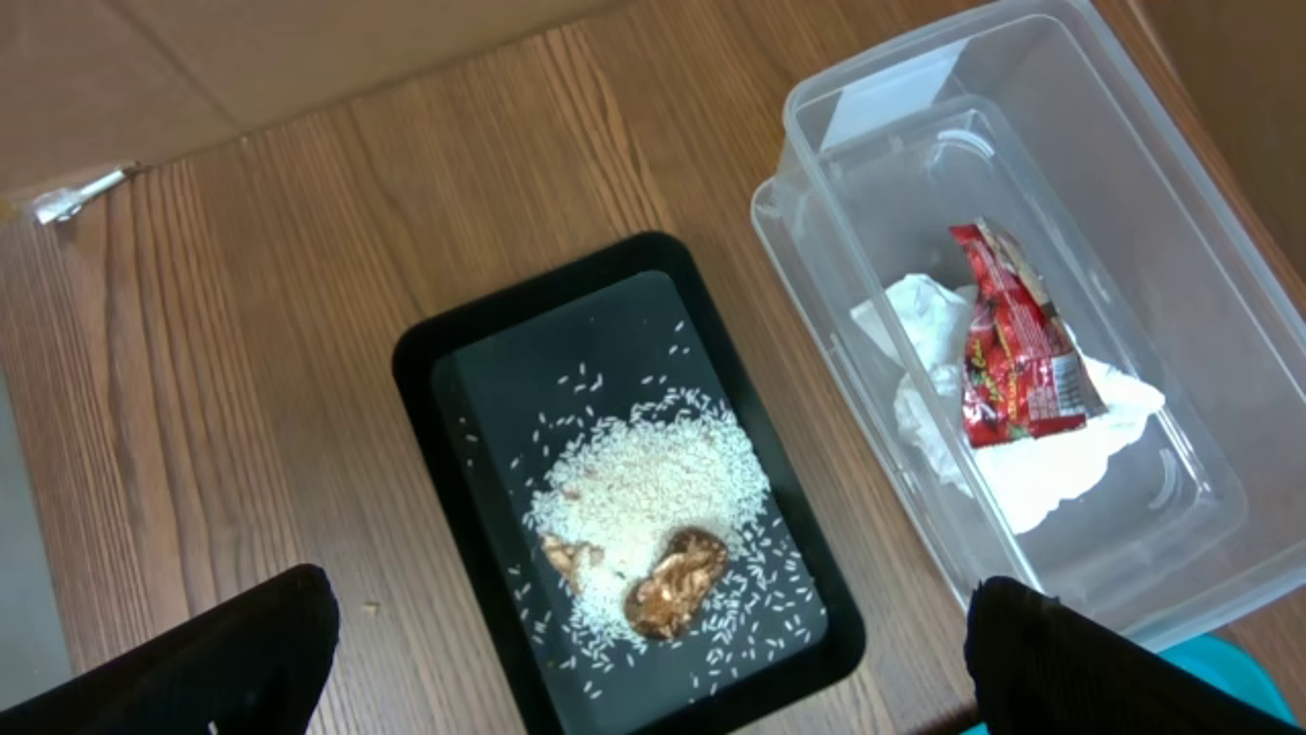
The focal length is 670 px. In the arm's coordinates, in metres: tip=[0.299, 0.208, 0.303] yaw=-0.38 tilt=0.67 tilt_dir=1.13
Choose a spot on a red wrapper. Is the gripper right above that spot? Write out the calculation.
Red wrapper: pixel (1027, 390)
Where the gripper would land: (629, 537)
Error right in the image ≈ 0.215 m
Error up in the image ≈ 0.081 m
Image right, in the arm's axes = (cos(yaw), sin(yaw)) = (cos(-0.38), sin(-0.38)) = (0.929, -0.371)
Image up, in the arm's axes = (-sin(yaw), cos(yaw)) = (0.371, 0.929)
Move = error right × image right + error up × image up = 0.215 × (0.929, -0.371) + 0.081 × (0.371, 0.929) = (0.230, -0.005) m
Goal = tip + move = (0.299, 0.208) + (0.230, -0.005) = (0.529, 0.203) m
Length of the move = √(0.230² + (-0.005)²) = 0.230 m
Lined up (within 0.02 m)? 0.230 ≥ 0.02, so no
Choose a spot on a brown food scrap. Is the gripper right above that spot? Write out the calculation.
Brown food scrap: pixel (664, 601)
Where the gripper would land: (629, 537)
Error right in the image ≈ 0.020 m
Error up in the image ≈ -0.035 m
Image right, in the arm's axes = (cos(yaw), sin(yaw)) = (cos(-0.38), sin(-0.38)) = (0.929, -0.371)
Image up, in the arm's axes = (-sin(yaw), cos(yaw)) = (0.371, 0.929)
Move = error right × image right + error up × image up = 0.020 × (0.929, -0.371) + (-0.035) × (0.371, 0.929) = (0.006, -0.040) m
Goal = tip + move = (0.299, 0.208) + (0.006, -0.040) = (0.305, 0.168) m
Length of the move = √(0.006² + (-0.040)²) = 0.040 m
Lined up (within 0.02 m)? 0.040 ≥ 0.02, so no
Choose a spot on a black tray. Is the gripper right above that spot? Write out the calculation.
Black tray: pixel (596, 315)
Where the gripper would land: (629, 537)
Error right in the image ≈ -0.023 m
Error up in the image ≈ 0.137 m
Image right, in the arm's axes = (cos(yaw), sin(yaw)) = (cos(-0.38), sin(-0.38)) = (0.929, -0.371)
Image up, in the arm's axes = (-sin(yaw), cos(yaw)) = (0.371, 0.929)
Move = error right × image right + error up × image up = -0.023 × (0.929, -0.371) + 0.137 × (0.371, 0.929) = (0.029, 0.136) m
Goal = tip + move = (0.299, 0.208) + (0.029, 0.136) = (0.328, 0.344) m
Length of the move = √(0.029² + 0.136²) = 0.139 m
Lined up (within 0.02 m)? 0.139 ≥ 0.02, so no
